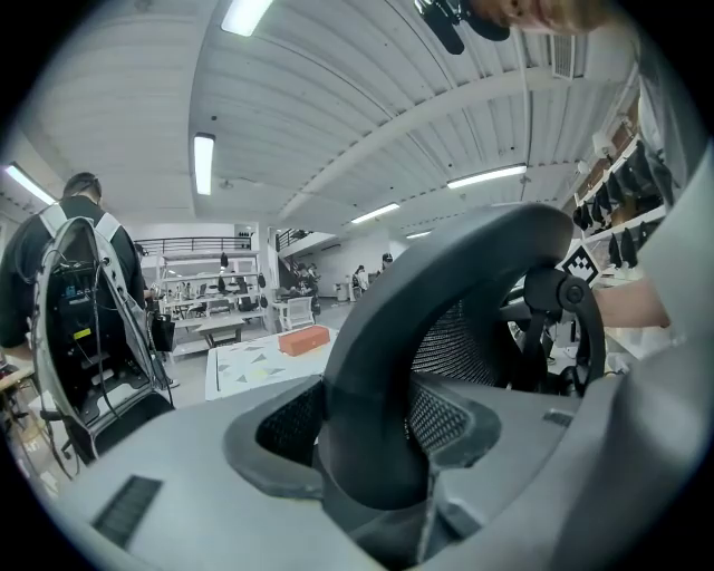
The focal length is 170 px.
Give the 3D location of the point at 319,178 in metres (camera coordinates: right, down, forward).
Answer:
(-0.624, -1.742, 2.409)

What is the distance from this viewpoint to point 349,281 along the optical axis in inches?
218.47

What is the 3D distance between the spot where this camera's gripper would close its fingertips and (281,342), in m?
0.855

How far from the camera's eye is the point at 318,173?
2.391 metres

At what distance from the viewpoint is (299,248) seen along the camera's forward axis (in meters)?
5.651

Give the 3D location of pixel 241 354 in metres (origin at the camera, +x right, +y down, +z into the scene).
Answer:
(-0.633, 0.366, 0.772)

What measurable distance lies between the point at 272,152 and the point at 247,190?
1.147 metres

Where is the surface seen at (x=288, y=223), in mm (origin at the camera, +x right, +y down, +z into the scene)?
(-1785, -1619, 3973)

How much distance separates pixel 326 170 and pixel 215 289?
2.838m

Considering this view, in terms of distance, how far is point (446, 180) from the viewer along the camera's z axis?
265.7 cm

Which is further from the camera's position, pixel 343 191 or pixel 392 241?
pixel 392 241

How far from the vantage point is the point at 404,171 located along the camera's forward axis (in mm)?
2452

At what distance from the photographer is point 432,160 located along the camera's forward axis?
2.113 metres

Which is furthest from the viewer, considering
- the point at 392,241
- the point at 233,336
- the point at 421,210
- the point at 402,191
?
the point at 392,241

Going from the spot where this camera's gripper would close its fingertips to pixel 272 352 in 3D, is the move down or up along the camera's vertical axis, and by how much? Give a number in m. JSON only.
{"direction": "down", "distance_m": 0.298}

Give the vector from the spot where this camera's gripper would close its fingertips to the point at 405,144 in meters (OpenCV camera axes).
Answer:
(0.622, -1.963, 1.704)

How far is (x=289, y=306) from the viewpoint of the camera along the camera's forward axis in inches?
108.49

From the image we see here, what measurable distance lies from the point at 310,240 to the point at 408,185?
11.794ft

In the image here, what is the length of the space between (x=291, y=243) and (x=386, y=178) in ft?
14.184

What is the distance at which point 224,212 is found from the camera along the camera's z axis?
2953 mm

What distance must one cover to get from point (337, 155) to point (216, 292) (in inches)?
120.96

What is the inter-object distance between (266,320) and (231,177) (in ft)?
9.421

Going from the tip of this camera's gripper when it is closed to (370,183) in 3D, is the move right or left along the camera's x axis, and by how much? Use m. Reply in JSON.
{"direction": "right", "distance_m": 0.225}

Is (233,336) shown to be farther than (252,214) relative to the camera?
No

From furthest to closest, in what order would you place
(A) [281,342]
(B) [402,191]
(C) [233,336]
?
(B) [402,191] → (C) [233,336] → (A) [281,342]

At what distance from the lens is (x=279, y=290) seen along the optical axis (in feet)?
17.893

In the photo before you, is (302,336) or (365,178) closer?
(302,336)
